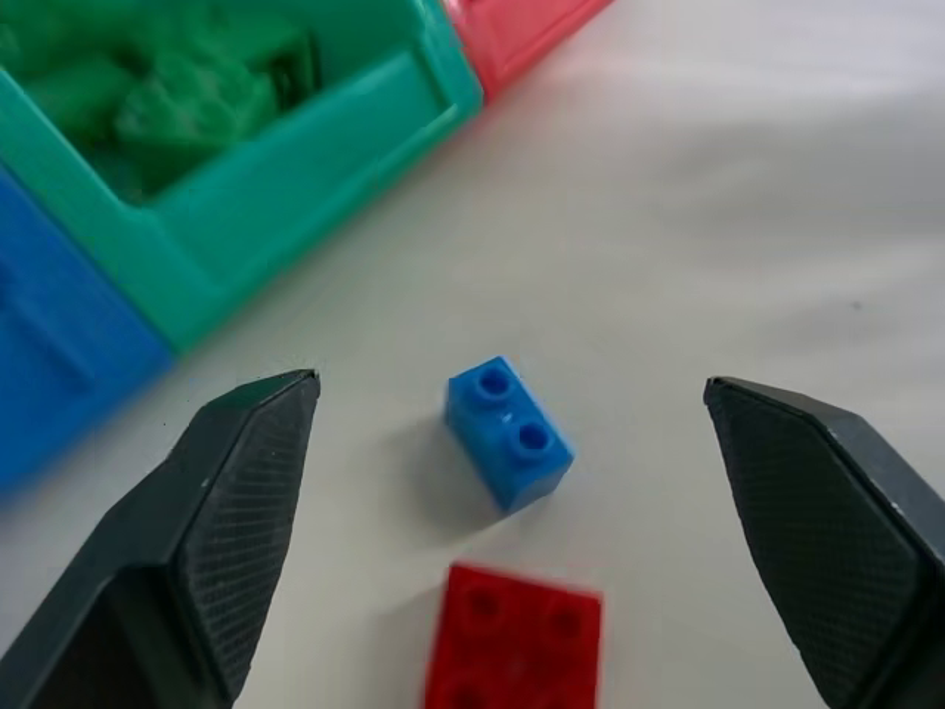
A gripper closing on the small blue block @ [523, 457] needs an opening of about 2.2 cm.
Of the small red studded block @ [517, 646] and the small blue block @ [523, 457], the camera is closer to the small red studded block.
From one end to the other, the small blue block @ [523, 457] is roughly 3.6 cm.
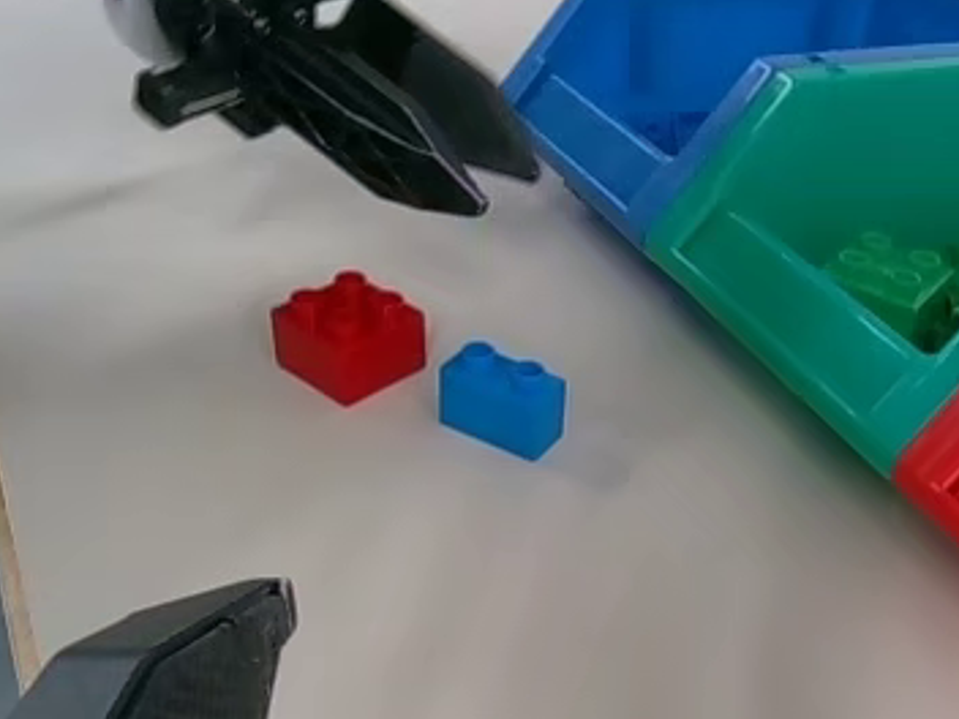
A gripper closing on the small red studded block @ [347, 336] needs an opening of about 4.1 cm.
